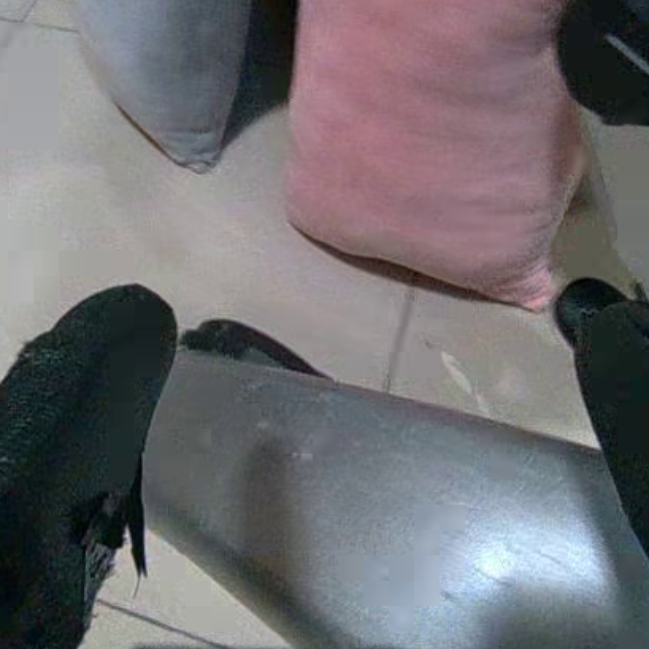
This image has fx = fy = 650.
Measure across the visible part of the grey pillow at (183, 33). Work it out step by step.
Physical size: about 16.1 cm
Opposite edges: (83, 33), (245, 33)
Size in pixels = 245 - 83 = 162 px
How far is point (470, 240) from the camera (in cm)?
54.2
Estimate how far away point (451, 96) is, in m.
0.427
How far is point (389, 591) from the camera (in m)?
0.124
